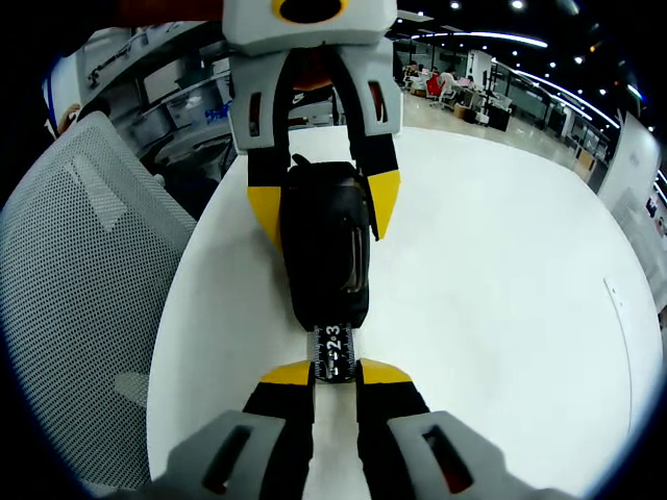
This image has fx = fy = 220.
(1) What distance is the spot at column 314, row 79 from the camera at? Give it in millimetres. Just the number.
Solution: 110
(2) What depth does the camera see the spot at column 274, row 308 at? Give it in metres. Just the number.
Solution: 0.152
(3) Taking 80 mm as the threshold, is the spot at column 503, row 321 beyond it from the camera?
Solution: yes
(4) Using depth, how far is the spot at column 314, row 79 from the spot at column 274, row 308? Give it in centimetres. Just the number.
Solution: 16.3
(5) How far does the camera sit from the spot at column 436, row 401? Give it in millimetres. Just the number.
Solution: 105
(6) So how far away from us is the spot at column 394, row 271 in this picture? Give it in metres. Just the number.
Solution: 0.170
